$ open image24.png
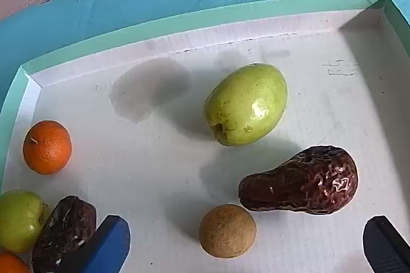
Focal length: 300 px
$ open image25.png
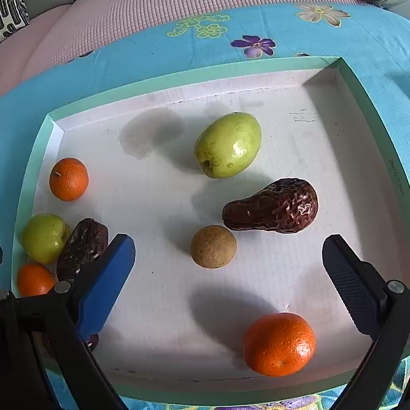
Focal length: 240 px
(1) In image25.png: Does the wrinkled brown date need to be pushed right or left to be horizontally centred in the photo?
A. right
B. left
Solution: B
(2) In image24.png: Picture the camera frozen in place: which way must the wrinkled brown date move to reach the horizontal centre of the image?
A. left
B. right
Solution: A
